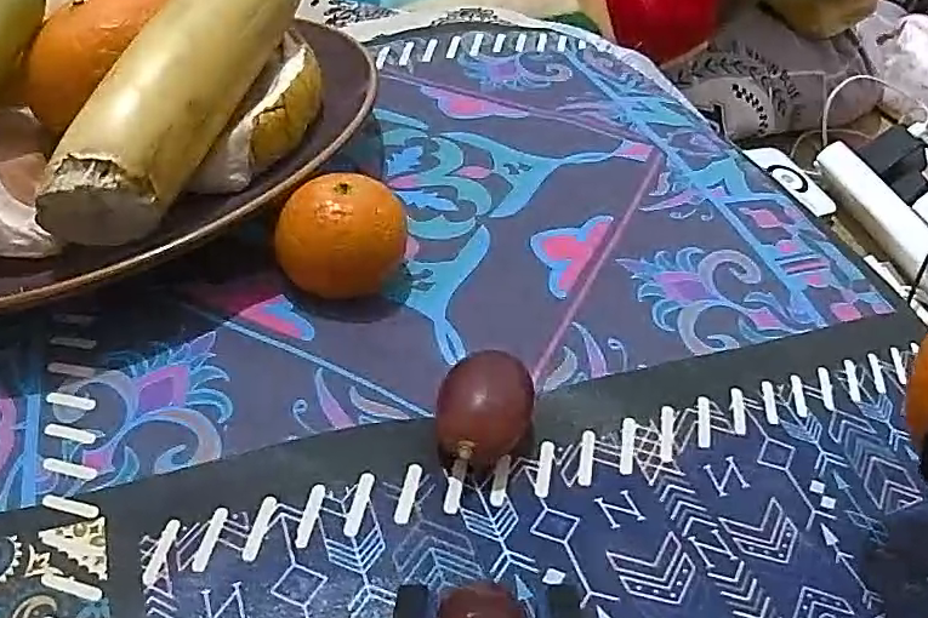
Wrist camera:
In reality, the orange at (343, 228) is 3 cm wide.
